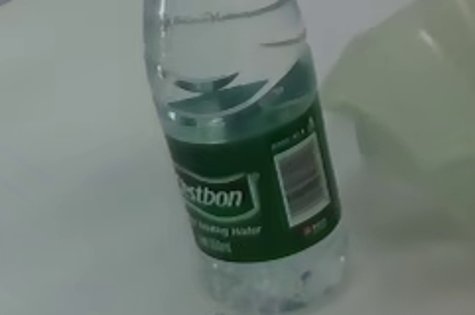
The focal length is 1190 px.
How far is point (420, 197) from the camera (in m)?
0.509
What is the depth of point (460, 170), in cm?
41.8
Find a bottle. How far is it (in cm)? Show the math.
Position in the image: (237, 99)
Opposite edges: (152, 97), (312, 56)
Size in pixels = √((312 - 152)² + (97 - 56)²) = 165 px
Physical size ≈ 5.9 cm
Distance from the camera = focal length × physical size / size in pixels = 1190 × 5.9 / 165 = 42.6 cm
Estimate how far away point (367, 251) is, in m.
0.489
